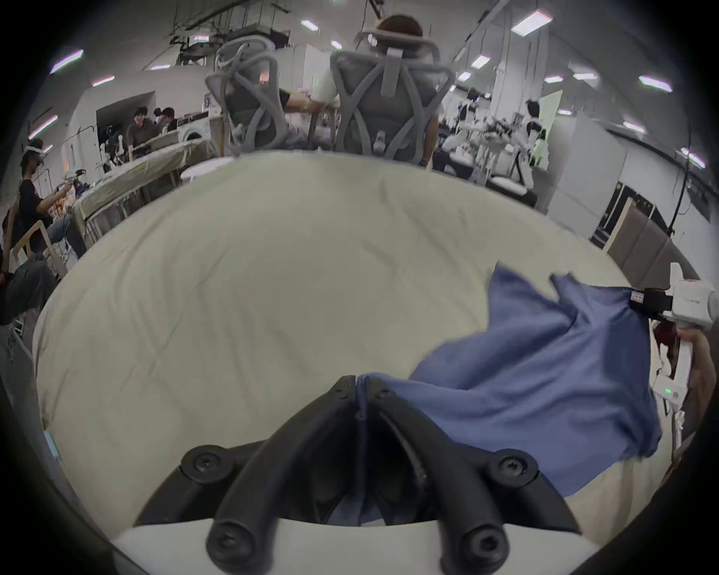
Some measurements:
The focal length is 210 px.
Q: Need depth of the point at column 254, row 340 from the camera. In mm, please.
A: approx. 169 mm
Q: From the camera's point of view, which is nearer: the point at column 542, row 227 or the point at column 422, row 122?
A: the point at column 542, row 227
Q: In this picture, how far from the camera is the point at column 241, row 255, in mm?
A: approx. 246 mm
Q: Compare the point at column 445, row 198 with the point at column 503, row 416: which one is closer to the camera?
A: the point at column 503, row 416
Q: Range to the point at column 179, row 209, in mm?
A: approx. 346 mm
